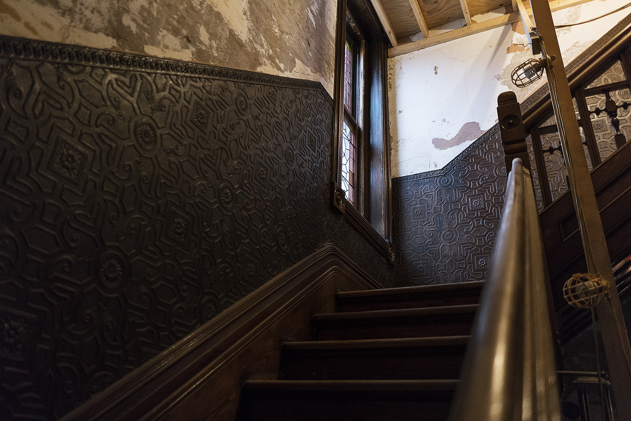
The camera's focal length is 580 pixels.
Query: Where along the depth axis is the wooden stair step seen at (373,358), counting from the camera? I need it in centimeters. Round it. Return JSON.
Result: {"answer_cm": 257}
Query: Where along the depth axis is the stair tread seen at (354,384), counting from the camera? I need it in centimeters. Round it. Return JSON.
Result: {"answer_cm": 231}
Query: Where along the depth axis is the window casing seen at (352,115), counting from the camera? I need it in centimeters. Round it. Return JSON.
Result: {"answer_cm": 482}
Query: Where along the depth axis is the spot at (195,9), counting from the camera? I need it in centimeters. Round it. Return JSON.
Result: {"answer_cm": 265}
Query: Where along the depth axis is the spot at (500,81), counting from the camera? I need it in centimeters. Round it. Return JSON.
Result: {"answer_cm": 468}
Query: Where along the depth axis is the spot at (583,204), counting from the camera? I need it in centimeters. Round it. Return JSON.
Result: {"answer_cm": 247}
